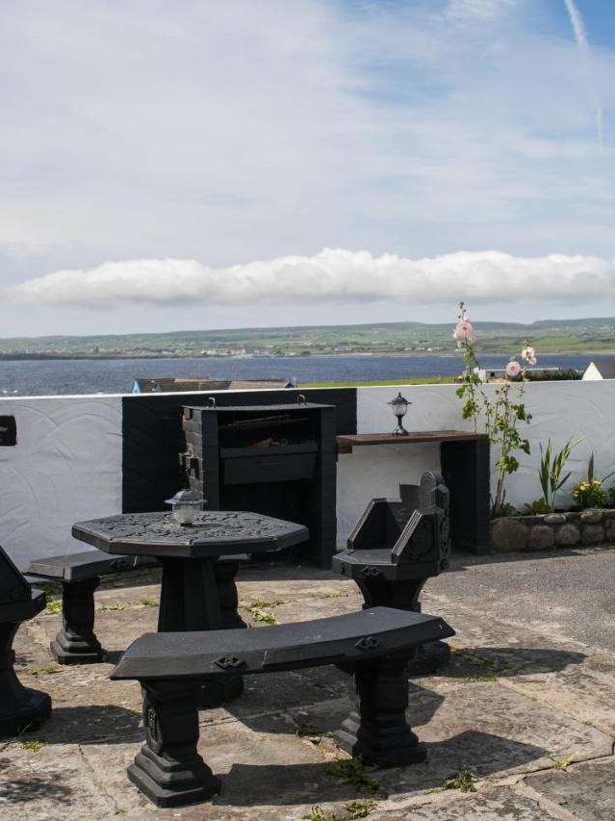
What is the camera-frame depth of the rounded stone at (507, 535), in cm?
869.5
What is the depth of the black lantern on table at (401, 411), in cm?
879.7
